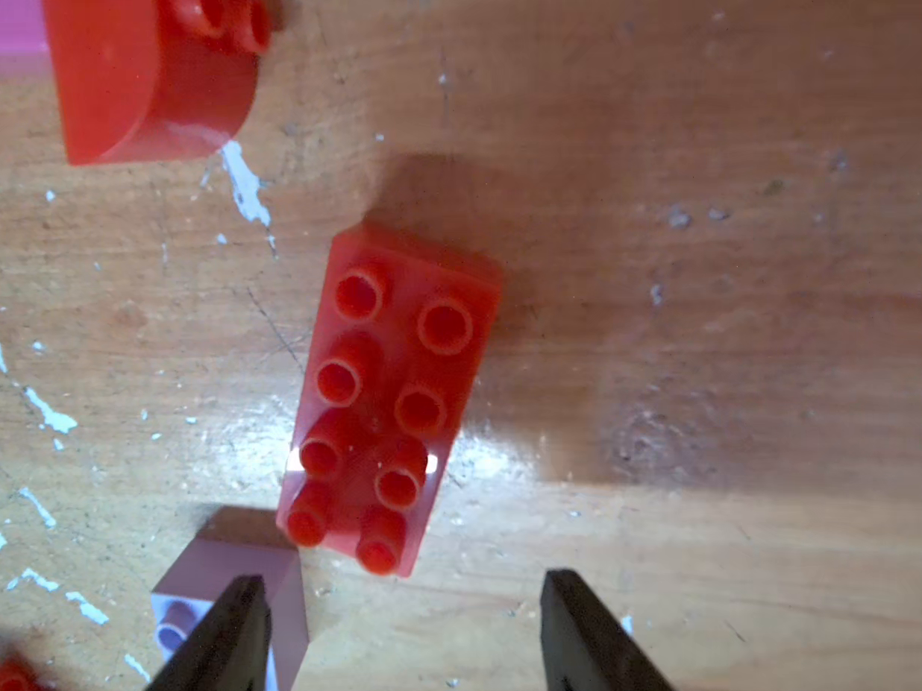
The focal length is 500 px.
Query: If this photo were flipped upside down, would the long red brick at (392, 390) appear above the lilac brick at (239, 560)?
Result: no
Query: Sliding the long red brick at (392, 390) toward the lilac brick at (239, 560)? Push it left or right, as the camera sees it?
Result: left
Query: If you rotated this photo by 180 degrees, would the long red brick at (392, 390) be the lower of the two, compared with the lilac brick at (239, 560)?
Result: yes
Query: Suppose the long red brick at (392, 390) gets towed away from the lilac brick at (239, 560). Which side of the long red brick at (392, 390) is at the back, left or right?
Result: left
